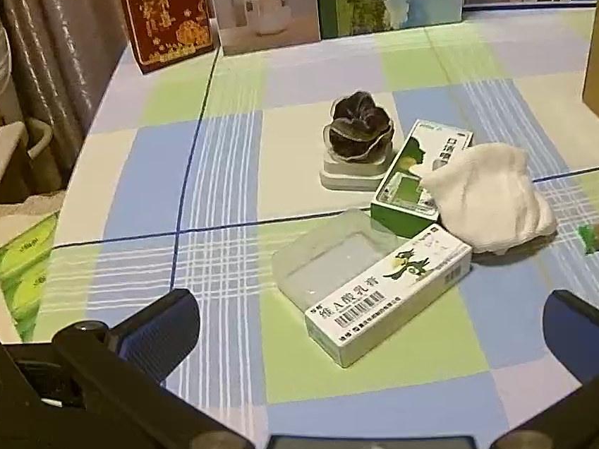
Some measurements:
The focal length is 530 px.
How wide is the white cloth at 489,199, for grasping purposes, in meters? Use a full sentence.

The breadth of the white cloth at 489,199 is about 0.078 m.

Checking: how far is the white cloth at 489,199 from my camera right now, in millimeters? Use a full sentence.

From the lens, the white cloth at 489,199 is about 383 mm away.

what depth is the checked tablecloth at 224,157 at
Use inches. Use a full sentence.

The checked tablecloth at 224,157 has a depth from the camera of 20.0 in.

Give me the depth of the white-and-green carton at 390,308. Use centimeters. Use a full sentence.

The white-and-green carton at 390,308 appears at a camera distance of 33.6 cm.

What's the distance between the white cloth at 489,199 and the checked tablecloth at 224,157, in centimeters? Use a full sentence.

The 3D distance between the white cloth at 489,199 and the checked tablecloth at 224,157 comes to 26.6 cm.

